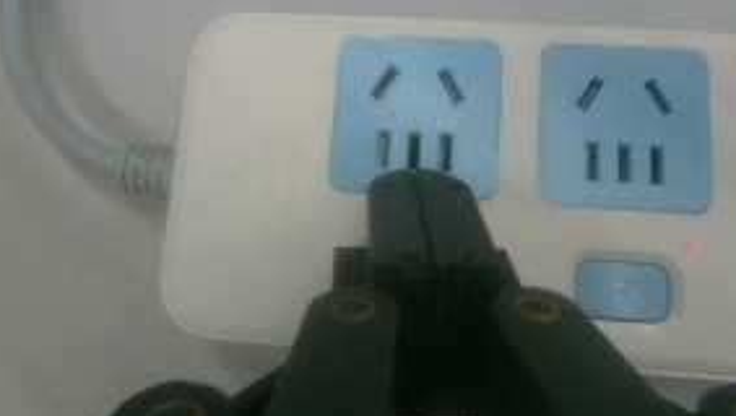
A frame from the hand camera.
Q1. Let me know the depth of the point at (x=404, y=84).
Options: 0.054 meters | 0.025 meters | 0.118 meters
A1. 0.118 meters

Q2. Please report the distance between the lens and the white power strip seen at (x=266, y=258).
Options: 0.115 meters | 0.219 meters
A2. 0.115 meters

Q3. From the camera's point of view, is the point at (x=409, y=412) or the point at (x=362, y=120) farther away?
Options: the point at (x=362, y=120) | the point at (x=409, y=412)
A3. the point at (x=362, y=120)

